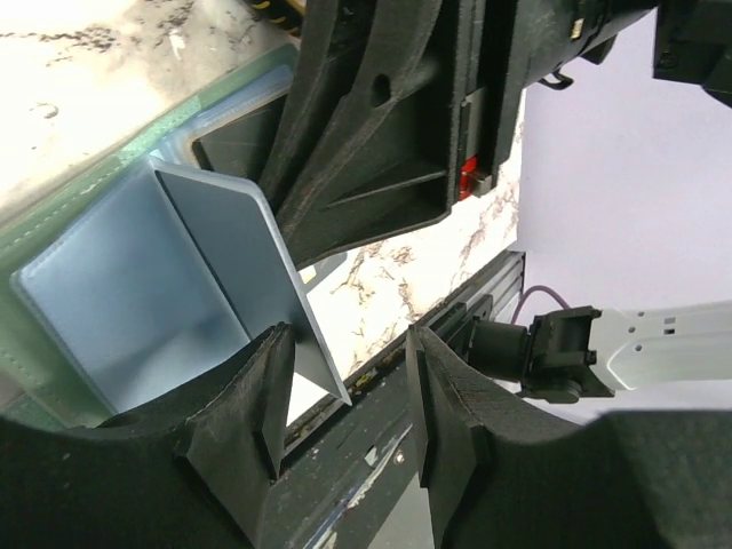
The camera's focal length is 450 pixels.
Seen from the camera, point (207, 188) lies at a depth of 12.7 cm.
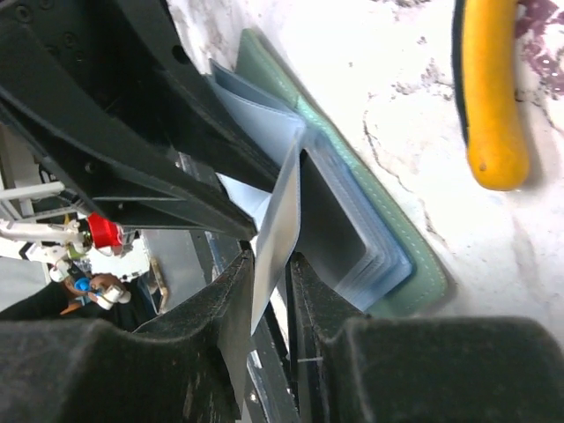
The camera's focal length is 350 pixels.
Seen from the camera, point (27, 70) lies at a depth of 11.7 cm.
